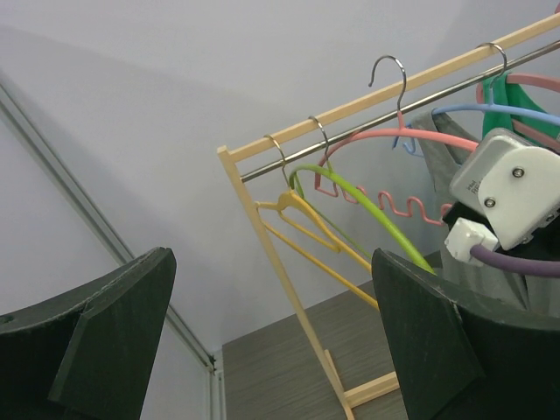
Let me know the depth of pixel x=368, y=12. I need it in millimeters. Relative to the camera, pixel x=368, y=12 sits at a depth of 654 mm.
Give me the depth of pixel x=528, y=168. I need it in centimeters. Looking through the camera, pixel x=528, y=168 is about 16.5 cm away.
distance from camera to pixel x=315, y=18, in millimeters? The z-distance from the camera to pixel x=315, y=18 is 644 mm.
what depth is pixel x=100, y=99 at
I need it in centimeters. The range from the camera to pixel x=100, y=99 is 63.9 cm.
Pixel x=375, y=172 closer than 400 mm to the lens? no
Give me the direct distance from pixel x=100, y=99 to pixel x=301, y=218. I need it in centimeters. The actual distance between pixel x=100, y=99 and pixel x=301, y=218 is close to 49.2 cm.
